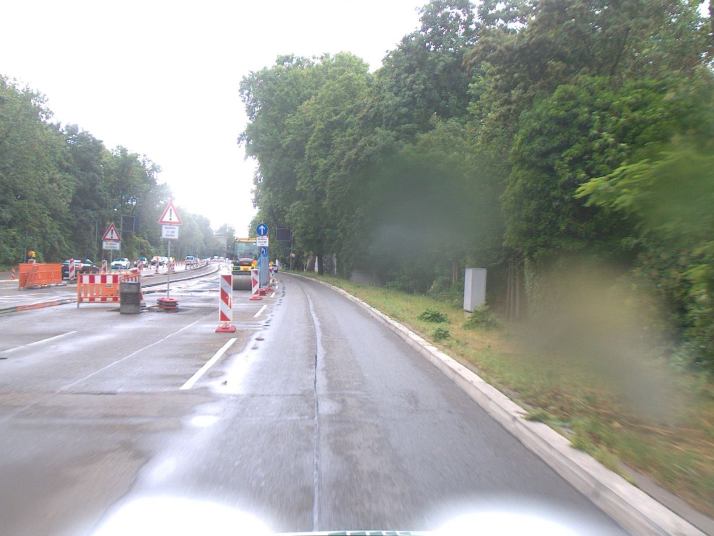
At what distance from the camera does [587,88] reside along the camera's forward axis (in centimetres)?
1472

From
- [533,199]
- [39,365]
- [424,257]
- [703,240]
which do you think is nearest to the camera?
[703,240]

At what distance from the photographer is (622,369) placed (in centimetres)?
920

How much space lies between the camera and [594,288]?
50.2 feet

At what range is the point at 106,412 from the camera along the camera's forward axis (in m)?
7.31

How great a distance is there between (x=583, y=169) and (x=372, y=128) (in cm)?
3763

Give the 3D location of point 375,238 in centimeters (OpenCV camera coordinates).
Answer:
(111, -167, 4297)

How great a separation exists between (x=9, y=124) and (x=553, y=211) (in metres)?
52.0

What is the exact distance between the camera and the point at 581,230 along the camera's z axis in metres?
14.8

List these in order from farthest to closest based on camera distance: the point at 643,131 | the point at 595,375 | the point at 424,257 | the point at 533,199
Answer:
1. the point at 424,257
2. the point at 533,199
3. the point at 643,131
4. the point at 595,375

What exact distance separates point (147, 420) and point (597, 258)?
10201 millimetres

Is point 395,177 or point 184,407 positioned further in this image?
point 395,177

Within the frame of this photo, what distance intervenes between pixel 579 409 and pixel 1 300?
21828mm

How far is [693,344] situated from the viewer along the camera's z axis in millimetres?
10045

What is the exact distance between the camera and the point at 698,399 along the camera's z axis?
7.55 m

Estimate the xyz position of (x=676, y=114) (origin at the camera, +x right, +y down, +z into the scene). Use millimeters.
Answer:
(6050, -2771, 13720)

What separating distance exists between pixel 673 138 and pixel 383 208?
3151 centimetres

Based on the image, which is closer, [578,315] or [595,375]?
[595,375]

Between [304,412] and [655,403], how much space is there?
3565mm

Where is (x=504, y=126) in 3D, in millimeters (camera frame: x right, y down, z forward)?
(4478, -4069, 21842)

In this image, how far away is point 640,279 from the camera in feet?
43.4

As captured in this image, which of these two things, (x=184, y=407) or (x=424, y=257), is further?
(x=424, y=257)

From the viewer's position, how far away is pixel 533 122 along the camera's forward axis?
15.2m
